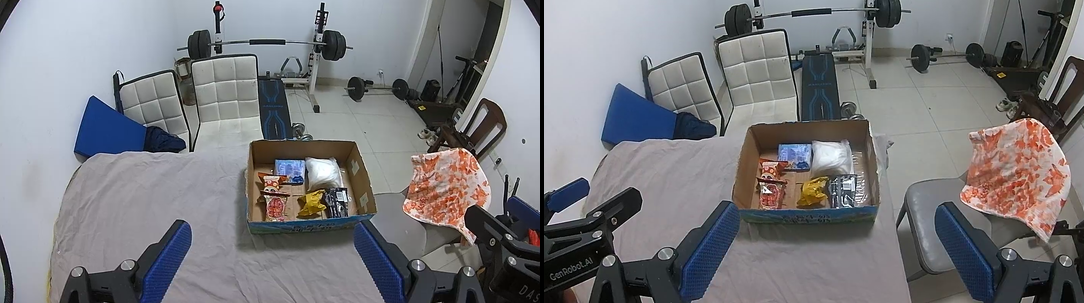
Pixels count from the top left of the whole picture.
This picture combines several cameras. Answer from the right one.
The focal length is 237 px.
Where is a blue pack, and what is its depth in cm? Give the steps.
Location: (794, 152)
Opposite edges: (795, 143), (795, 169)
Span in the image = 169 - 143 = 26 px
Actual span ~ 7.4 cm
Depth = focal length * actual span / span in the image = 237 * 7.4 / 26 = 67.5 cm
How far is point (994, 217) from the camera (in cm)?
79.4
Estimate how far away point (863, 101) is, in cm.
201.1
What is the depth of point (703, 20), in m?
1.649
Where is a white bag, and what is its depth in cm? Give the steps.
Location: (831, 159)
Opposite edges: (812, 159), (852, 155)
Span in the image = sqrt((852 - 812)**2 + (159 - 155)**2) = 40 px
Actual span ~ 11.0 cm
Depth = focal length * actual span / span in the image = 237 * 11.0 / 40 = 65.2 cm
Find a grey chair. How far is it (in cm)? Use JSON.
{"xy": [922, 212], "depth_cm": 87.0}
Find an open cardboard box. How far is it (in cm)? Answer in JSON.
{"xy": [744, 170], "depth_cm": 58.5}
